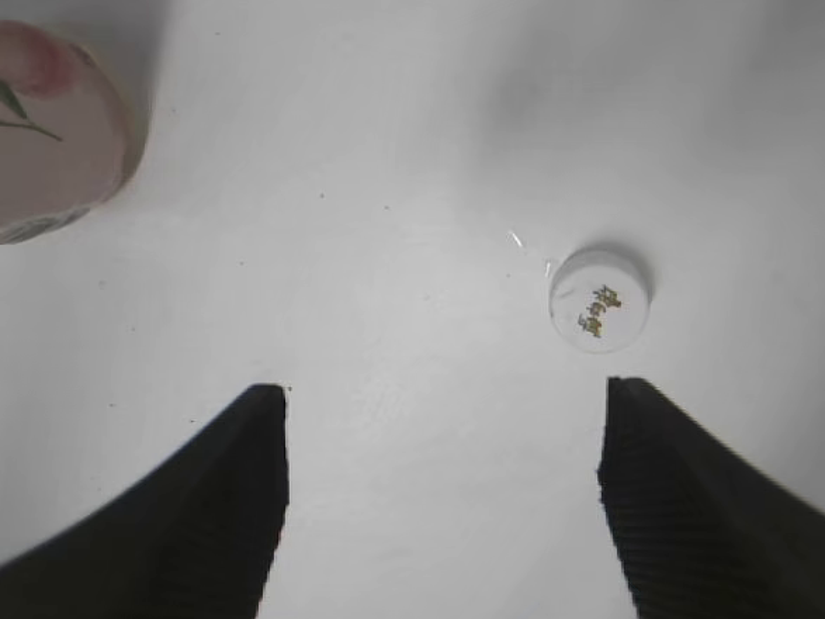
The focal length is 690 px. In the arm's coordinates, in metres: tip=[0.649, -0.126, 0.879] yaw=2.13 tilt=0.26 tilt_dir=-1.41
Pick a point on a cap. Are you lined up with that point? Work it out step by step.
Cap: pixel (600, 303)
Spot straight below the gripper: (517, 267)
Error right in the picture ≈ 0.025 m
Error up in the picture ≈ -0.006 m
Picture right, in the arm's axes = (cos(yaw), sin(yaw)) = (cos(2.13), sin(2.13)) = (-0.531, 0.848)
Picture up, in the arm's axes = (-sin(yaw), cos(yaw)) = (-0.848, -0.531)
Move = error right × picture right + error up × picture up = 0.025 × (-0.531, 0.848) + (-0.006) × (-0.848, -0.531) = (-0.008, 0.024) m
Goal = tip + move = (0.649, -0.126) + (-0.008, 0.024) = (0.641, -0.102) m
Distance to move = √((-0.008)² + 0.024²) = 0.025 m
Lined up (within 0.02 m)? 0.025 ≥ 0.02, so no
